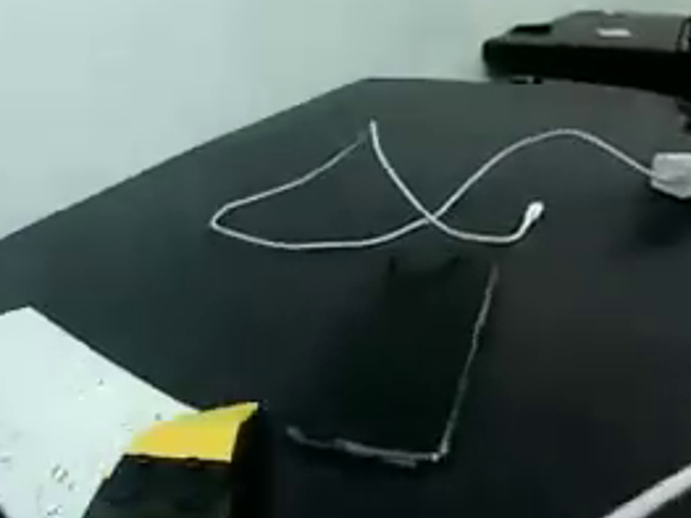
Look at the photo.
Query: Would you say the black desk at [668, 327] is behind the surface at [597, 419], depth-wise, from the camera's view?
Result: yes
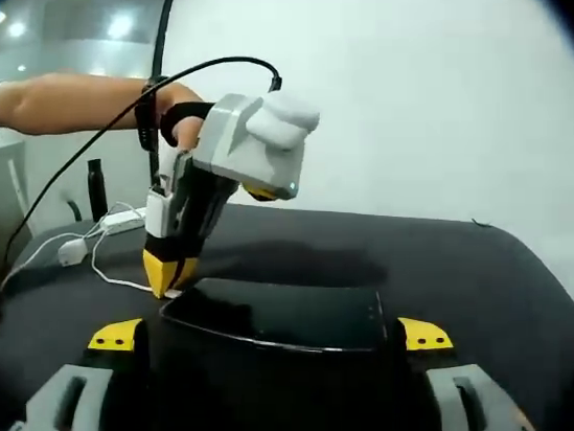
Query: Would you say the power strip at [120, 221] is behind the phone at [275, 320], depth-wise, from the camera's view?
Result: yes
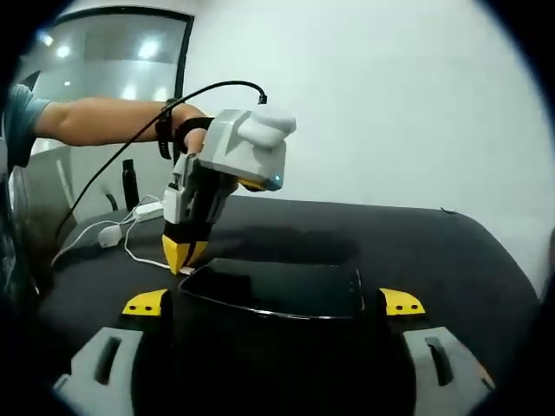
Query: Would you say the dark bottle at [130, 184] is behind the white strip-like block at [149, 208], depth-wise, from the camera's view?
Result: yes
